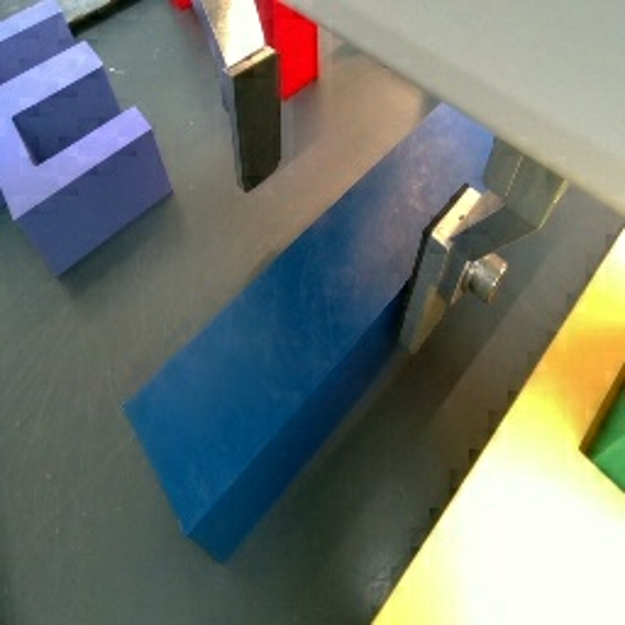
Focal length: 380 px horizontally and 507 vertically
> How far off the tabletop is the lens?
13.6 centimetres.
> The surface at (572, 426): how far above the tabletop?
5.3 centimetres.
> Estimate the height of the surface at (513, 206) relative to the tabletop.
6.4 centimetres.
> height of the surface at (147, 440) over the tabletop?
3.6 centimetres.
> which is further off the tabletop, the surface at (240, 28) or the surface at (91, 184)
The surface at (240, 28).
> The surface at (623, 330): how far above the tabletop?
5.3 centimetres.
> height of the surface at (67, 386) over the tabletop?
0.0 centimetres.
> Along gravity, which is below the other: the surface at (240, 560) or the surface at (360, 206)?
The surface at (240, 560).
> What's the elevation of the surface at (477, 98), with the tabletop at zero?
9.7 centimetres.
